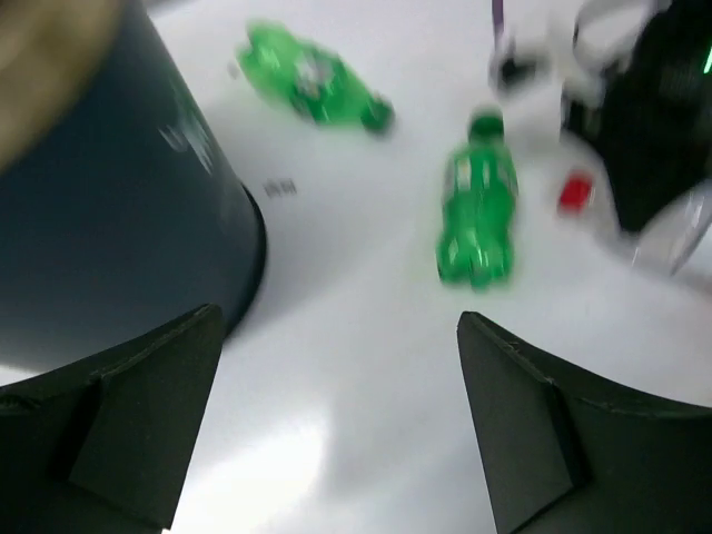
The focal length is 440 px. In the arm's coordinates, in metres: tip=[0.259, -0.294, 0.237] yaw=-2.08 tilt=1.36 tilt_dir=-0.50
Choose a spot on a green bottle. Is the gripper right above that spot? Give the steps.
Green bottle: pixel (473, 253)
Spot straight below the gripper: (353, 417)
Offset right in the picture: about 0.089 m
Offset up in the picture: about 0.111 m
Picture right, in the arm's axes = (cos(yaw), sin(yaw)) = (cos(-2.08), sin(-2.08)) = (-0.487, -0.873)
Picture up, in the arm's axes = (-sin(yaw), cos(yaw)) = (0.873, -0.487)
Move = offset right * picture right + offset up * picture up = 0.089 * (-0.487, -0.873) + 0.111 * (0.873, -0.487) = (0.054, -0.132) m
New position = tip + move = (0.259, -0.294) + (0.054, -0.132) = (0.313, -0.426) m
Length of the move = sqrt(0.054^2 + (-0.132)^2) = 0.143 m
Lined up (within 0.02 m)? 0.143 >= 0.02, so no
